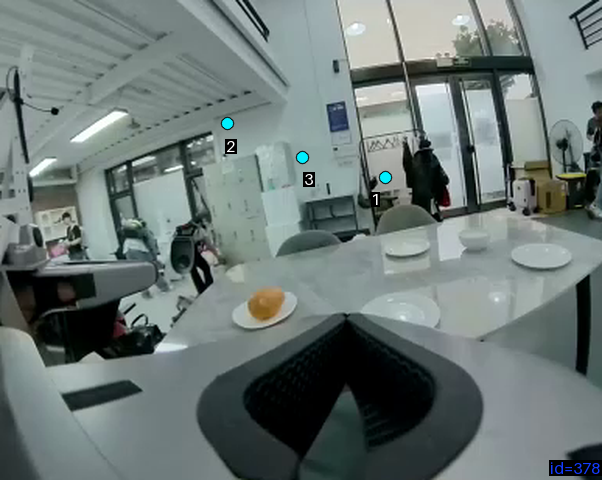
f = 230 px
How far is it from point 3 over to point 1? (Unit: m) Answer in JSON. {"result_m": 1.29}
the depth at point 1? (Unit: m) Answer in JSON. {"result_m": 3.27}
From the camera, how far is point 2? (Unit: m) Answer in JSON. {"result_m": 3.47}
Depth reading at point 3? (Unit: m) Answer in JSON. {"result_m": 3.35}
